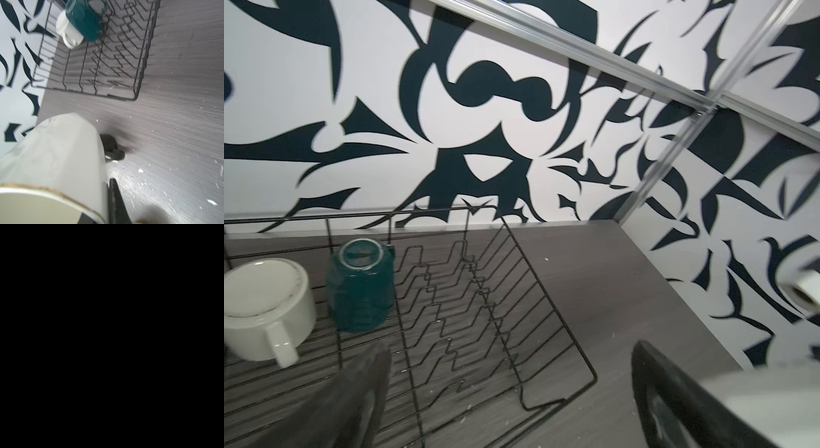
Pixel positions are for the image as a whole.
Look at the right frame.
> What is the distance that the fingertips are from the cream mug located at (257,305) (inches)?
Something like 12.1 inches.
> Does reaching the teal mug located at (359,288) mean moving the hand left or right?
Left, as far as I can tell.
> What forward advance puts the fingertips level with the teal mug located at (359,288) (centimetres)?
16.7 centimetres ahead.
